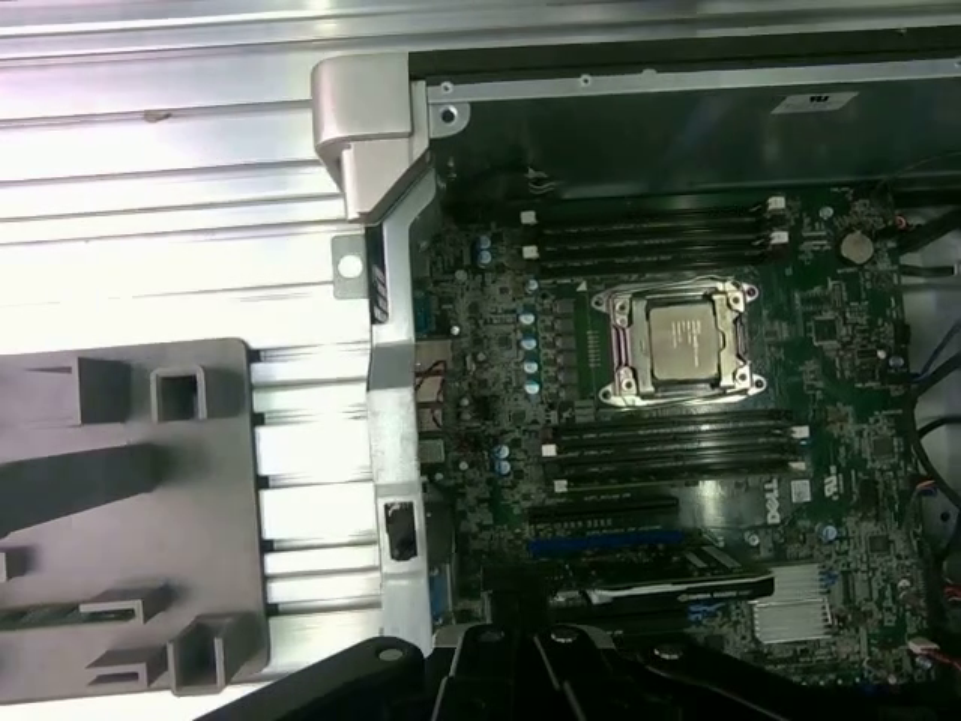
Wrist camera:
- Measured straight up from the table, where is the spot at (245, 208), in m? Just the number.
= 0.000
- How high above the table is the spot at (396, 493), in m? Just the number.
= 0.166
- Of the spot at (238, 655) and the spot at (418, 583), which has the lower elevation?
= spot at (238, 655)
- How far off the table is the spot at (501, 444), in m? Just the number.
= 0.020
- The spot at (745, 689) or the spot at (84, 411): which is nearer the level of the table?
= spot at (84, 411)
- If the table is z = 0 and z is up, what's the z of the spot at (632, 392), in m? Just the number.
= 0.016
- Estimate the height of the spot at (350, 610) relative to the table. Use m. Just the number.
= 0.000
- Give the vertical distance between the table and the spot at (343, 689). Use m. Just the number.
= 0.277
